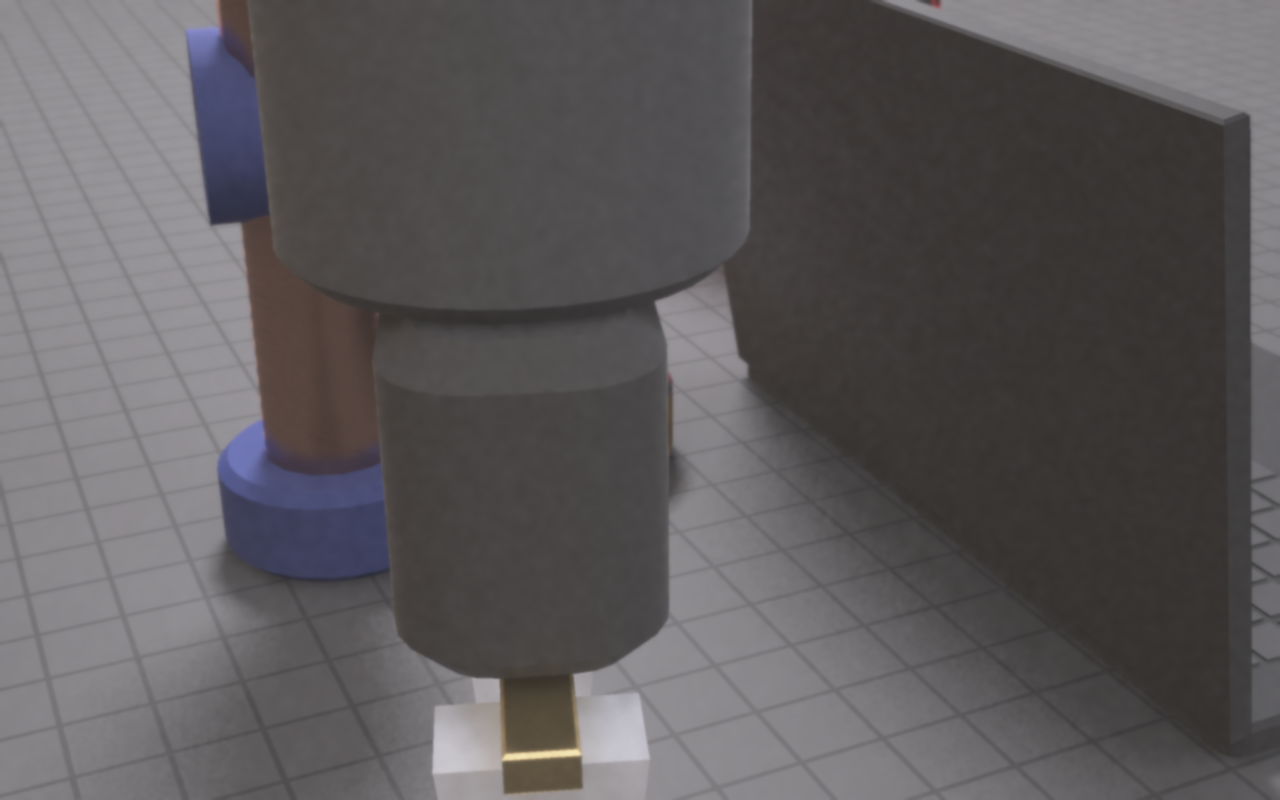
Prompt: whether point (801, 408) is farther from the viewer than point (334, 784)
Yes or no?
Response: yes

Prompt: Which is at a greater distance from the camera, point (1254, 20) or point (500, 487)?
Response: point (1254, 20)

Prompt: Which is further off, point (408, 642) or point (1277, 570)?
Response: point (1277, 570)

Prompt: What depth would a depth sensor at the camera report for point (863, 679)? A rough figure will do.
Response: 53cm

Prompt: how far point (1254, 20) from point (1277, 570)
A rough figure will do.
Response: 97cm

